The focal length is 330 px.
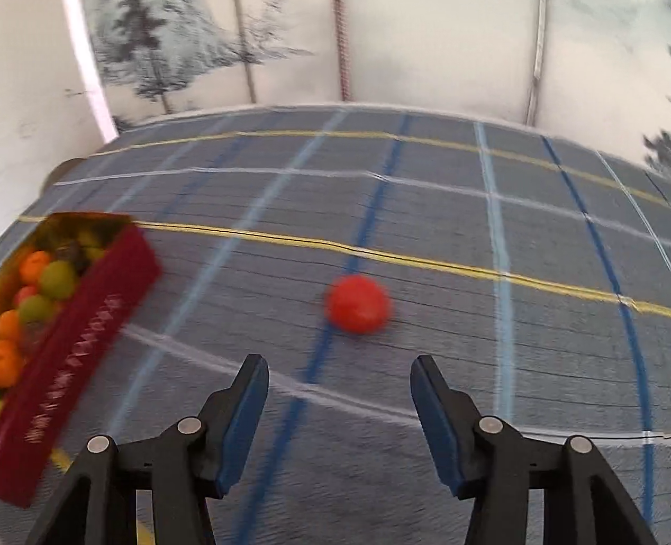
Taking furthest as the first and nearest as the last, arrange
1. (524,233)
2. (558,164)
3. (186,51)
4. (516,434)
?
(186,51) > (558,164) > (524,233) > (516,434)

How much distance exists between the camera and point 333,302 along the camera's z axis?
0.172 metres

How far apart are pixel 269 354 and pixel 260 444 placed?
0.172 feet

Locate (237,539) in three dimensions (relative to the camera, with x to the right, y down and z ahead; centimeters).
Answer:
(-4.4, 11.9, 10.4)

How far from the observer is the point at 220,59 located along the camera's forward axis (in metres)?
0.996

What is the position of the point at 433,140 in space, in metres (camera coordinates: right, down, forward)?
(0.119, -0.162, 0.365)

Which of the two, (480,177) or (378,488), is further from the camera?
(480,177)

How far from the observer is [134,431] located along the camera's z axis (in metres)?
0.142

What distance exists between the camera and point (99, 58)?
3.468 ft

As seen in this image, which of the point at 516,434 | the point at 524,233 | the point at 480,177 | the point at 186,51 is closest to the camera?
the point at 516,434

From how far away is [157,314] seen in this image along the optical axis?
0.664 feet

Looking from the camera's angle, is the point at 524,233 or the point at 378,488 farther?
the point at 524,233

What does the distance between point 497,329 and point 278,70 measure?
1052 mm

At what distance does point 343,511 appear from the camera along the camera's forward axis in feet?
0.374

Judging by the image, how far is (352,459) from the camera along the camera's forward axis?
132 mm

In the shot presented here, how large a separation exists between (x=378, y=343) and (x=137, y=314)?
0.560 ft

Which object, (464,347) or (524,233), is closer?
(464,347)

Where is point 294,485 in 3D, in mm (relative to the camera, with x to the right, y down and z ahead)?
(-19, 96, 124)

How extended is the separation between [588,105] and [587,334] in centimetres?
71.8

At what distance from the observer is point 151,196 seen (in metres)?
0.331

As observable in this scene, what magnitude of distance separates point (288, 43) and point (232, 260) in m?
0.899

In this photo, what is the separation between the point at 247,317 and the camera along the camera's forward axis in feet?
0.641

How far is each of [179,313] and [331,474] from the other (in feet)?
0.469
